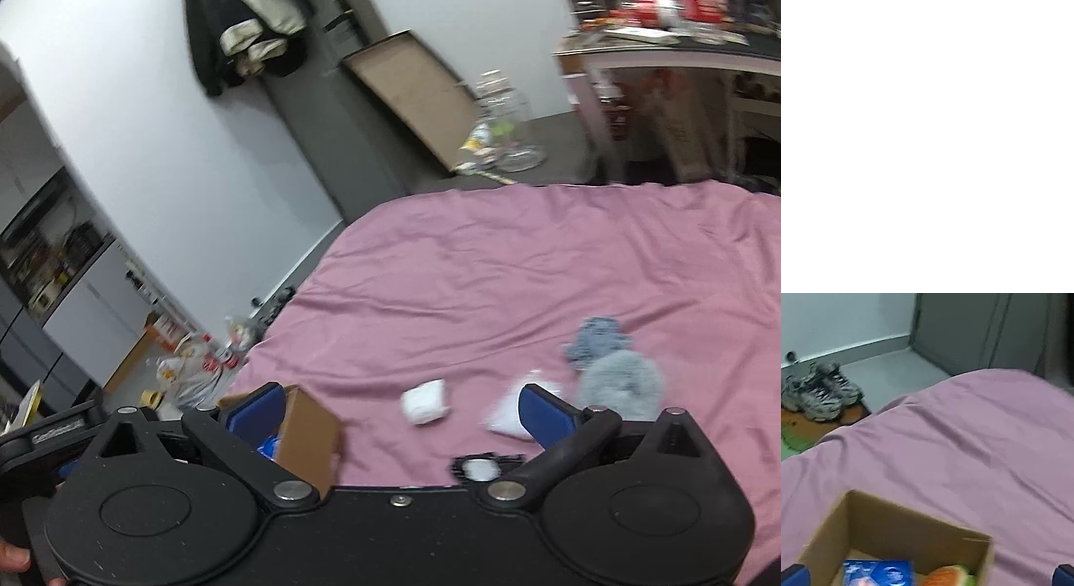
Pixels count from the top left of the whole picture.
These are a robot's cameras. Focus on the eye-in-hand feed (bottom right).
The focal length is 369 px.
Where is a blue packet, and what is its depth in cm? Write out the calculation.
Pixel: (879, 584)
Opposite edges: (842, 584), (915, 584)
Size in the image = 915 − 842 = 73 px
True size ≈ 7.3 cm
Depth = focal length × true size / size in the image = 369 × 7.3 / 73 = 36.9 cm
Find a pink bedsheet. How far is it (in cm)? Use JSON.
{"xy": [1036, 457], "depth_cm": 56.5}
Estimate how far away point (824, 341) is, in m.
1.426
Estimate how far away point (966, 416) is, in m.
0.612
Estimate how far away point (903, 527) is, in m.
0.358
